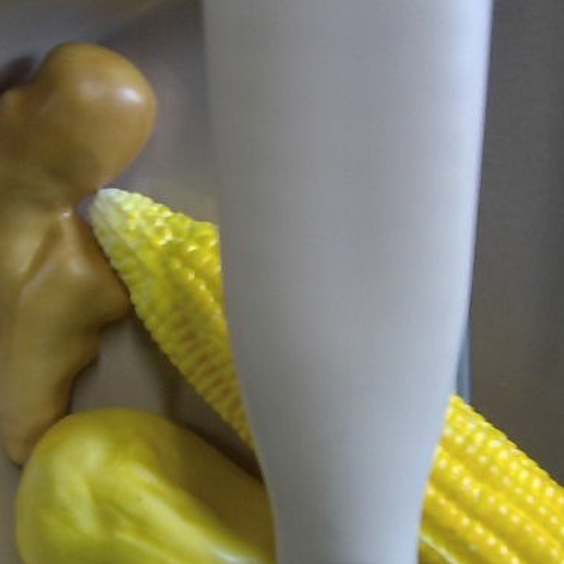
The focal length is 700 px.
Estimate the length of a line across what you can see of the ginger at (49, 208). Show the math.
Physical size ≈ 13.4 cm
Endpoints: (17, 462), (71, 44)
Size in pixels = √((71 − 17)² + (462 − 44)²) = 421 px
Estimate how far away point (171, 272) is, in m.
0.191
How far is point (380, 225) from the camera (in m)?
0.103
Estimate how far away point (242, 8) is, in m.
0.103
